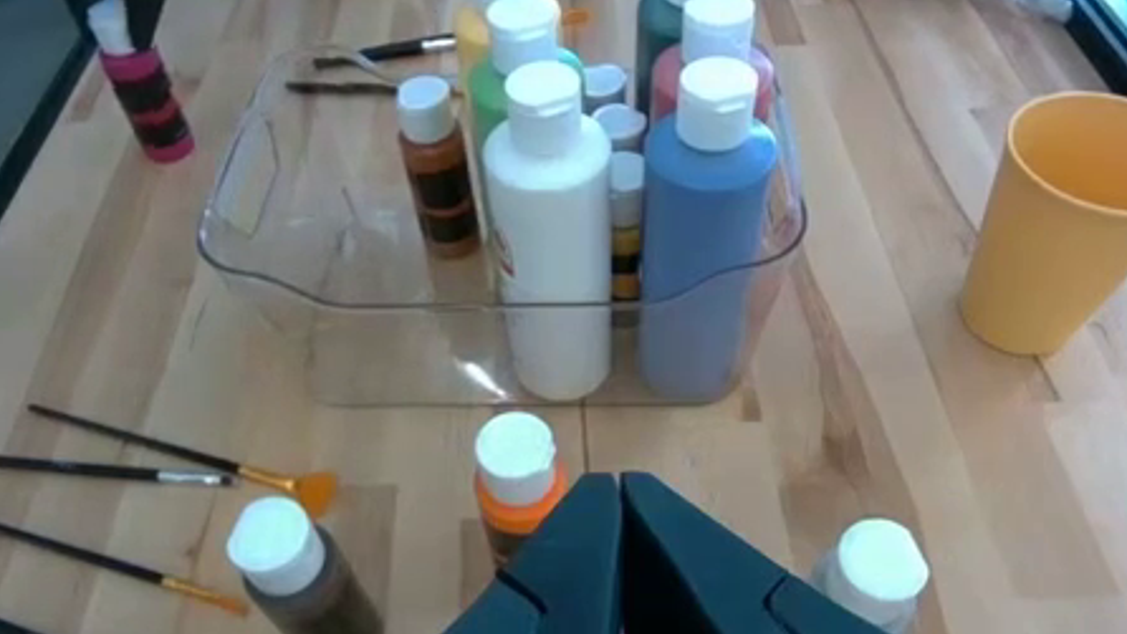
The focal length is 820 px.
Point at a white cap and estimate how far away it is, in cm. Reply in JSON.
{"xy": [274, 544], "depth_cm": 26.1}
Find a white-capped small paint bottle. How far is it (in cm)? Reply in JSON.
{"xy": [870, 574], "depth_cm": 24.4}
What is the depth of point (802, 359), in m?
0.42
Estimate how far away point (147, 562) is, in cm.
36.8
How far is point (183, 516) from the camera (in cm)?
38.1
